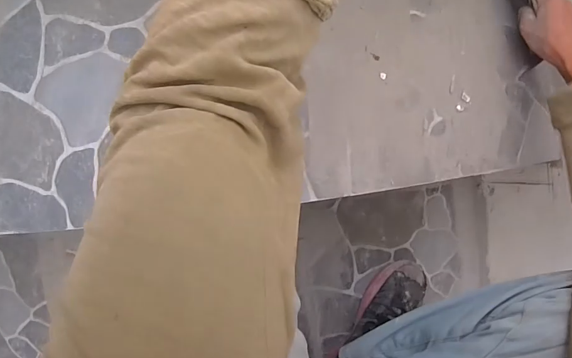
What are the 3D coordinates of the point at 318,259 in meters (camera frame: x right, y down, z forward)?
(0.051, 0.134, 0.642)

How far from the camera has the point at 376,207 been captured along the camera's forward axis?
2.155 ft

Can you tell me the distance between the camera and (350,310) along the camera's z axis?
653 millimetres

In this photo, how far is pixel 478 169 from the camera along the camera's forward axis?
1.460 ft

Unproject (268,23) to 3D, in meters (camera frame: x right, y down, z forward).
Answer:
(-0.010, -0.071, 0.171)

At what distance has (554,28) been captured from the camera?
1.079 feet

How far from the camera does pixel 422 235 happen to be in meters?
0.685

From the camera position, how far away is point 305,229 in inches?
25.48

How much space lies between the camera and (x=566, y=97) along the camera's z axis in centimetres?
32.8

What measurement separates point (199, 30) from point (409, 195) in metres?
0.583

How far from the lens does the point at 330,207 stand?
642 millimetres

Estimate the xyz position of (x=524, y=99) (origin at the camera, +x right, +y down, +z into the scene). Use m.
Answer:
(0.329, -0.108, 0.461)

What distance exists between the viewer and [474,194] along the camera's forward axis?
697mm
